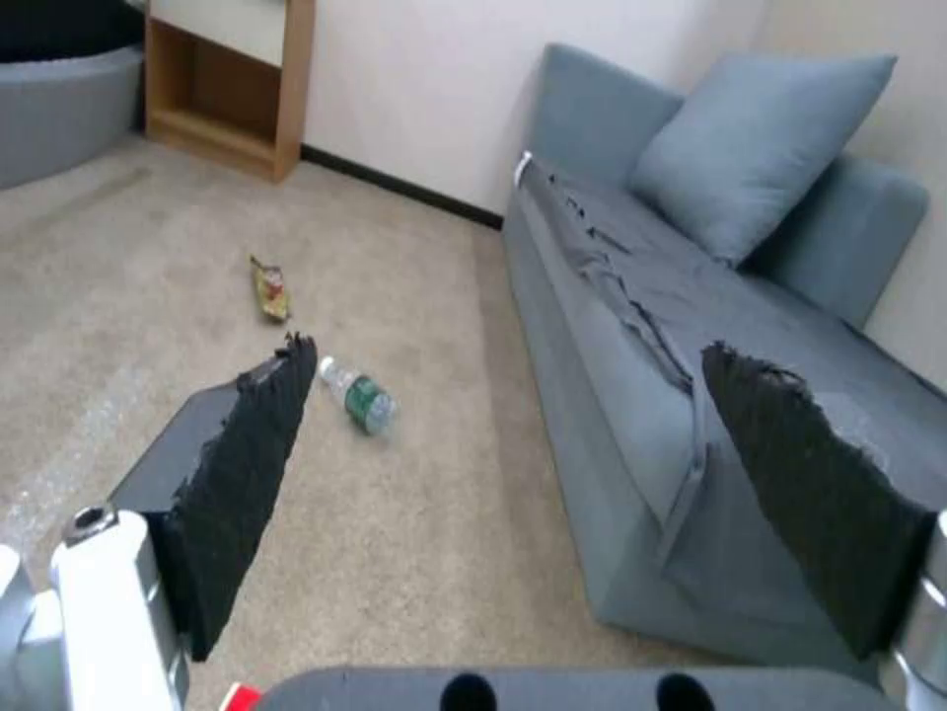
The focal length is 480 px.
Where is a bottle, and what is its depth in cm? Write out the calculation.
Pixel: (370, 406)
Opposite edges: (322, 359), (387, 424)
Size in pixels = √((387 - 322)² + (424 - 359)²) = 92 px
Actual size ≈ 16.0 cm
Depth = focal length × actual size / size in pixels = 480 × 16.0 / 92 = 83.5 cm
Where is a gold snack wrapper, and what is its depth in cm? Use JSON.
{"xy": [267, 277], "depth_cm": 108.7}
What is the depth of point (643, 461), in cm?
60.6
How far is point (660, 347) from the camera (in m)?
0.65
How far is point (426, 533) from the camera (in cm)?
72.9
